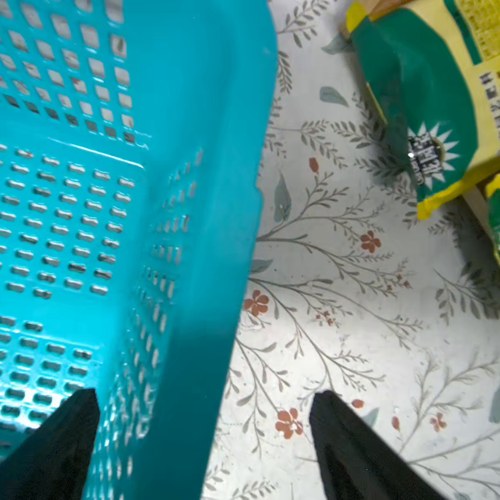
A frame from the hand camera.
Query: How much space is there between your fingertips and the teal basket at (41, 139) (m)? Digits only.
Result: 0.16
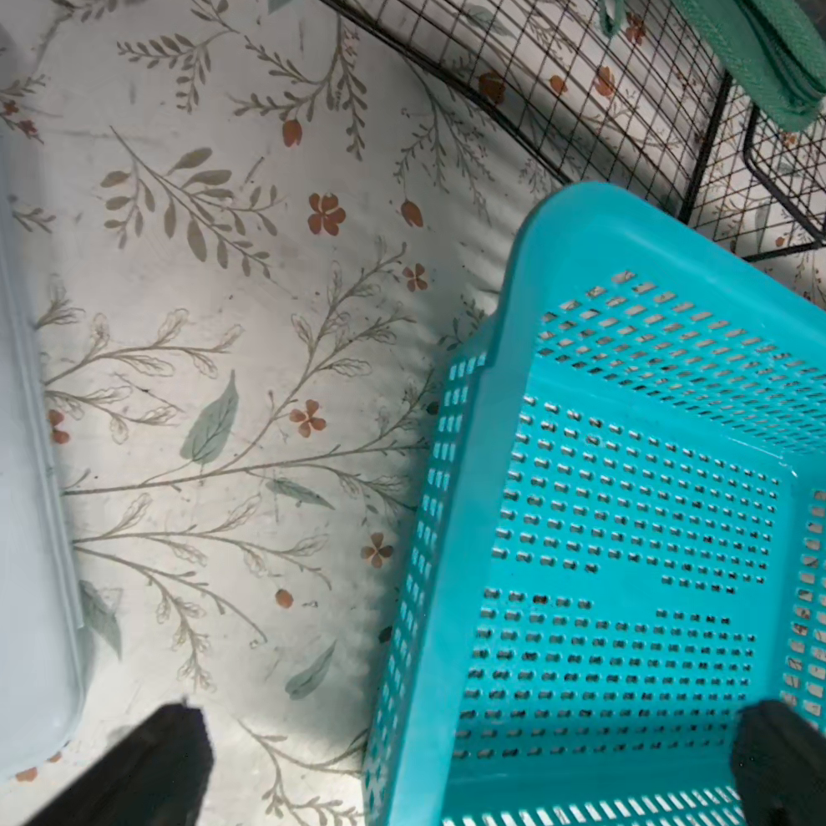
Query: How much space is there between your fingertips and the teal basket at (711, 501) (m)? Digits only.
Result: 0.30
